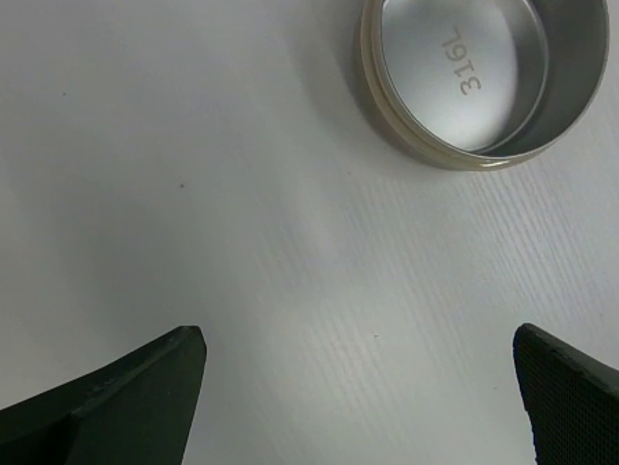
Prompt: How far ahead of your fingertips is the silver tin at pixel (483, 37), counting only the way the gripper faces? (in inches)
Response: 7.7

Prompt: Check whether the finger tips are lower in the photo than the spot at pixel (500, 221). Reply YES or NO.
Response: YES

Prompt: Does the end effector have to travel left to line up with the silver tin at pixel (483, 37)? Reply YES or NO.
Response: NO

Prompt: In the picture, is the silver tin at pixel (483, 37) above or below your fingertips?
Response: above

